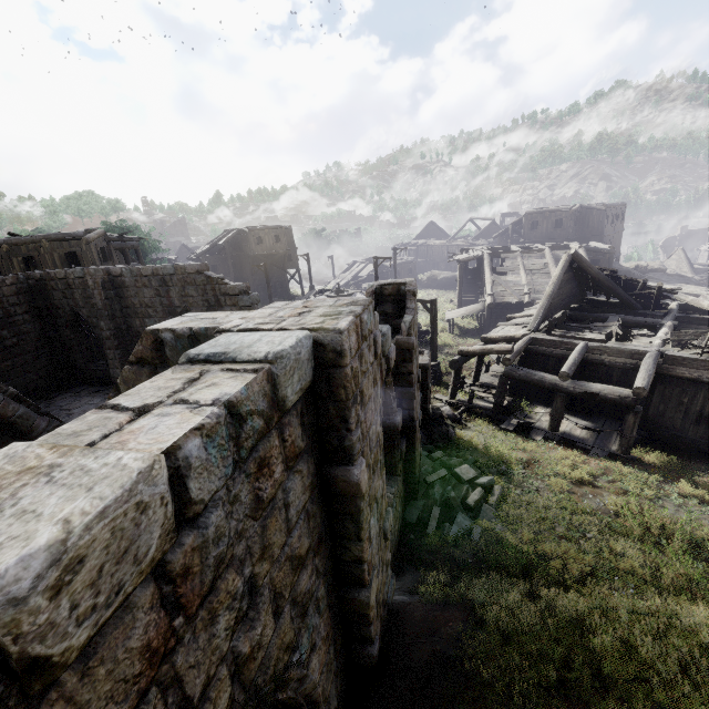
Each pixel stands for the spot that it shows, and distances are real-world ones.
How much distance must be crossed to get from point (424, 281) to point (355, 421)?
47.8 metres

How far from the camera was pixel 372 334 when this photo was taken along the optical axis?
160 inches

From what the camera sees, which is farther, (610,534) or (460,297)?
(460,297)

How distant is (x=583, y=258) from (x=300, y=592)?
20444 millimetres

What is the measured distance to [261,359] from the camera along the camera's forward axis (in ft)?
8.12

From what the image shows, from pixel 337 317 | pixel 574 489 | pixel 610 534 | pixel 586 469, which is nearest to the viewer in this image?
pixel 337 317

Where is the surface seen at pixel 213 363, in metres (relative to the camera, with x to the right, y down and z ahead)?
(-1.02, 0.07, 2.57)

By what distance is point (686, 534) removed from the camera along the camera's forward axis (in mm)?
8586

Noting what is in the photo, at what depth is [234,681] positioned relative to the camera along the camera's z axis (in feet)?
6.88

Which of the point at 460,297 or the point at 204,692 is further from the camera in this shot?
the point at 460,297

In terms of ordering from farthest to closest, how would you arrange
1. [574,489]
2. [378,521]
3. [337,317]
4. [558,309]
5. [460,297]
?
[460,297] → [558,309] → [574,489] → [378,521] → [337,317]

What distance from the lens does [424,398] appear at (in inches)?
552

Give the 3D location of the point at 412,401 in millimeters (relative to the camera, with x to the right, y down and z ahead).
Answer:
(1470, 1190, 8961)

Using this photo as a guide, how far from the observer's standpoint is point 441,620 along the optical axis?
196 inches

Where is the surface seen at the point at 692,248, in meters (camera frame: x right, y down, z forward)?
(71.42, -22.33, 74.81)

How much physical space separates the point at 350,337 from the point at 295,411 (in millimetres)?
823

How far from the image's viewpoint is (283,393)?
2.54 metres

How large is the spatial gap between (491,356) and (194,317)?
2084 centimetres

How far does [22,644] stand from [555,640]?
5247 millimetres

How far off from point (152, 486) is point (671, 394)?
55.8 ft

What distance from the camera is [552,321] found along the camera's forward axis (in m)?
15.8

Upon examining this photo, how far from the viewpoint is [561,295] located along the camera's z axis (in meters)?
18.8

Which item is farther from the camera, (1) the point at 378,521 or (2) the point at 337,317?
(1) the point at 378,521
